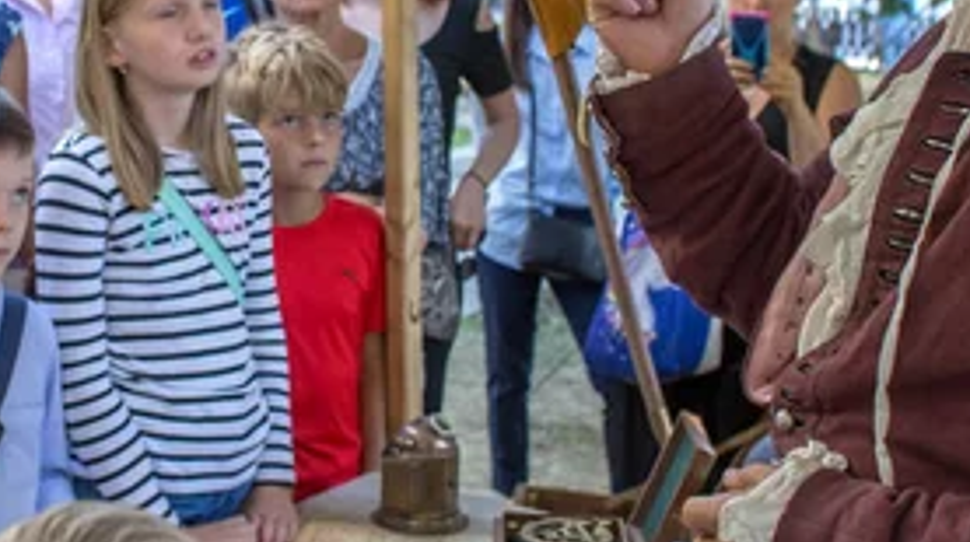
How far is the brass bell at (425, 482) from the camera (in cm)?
272.3
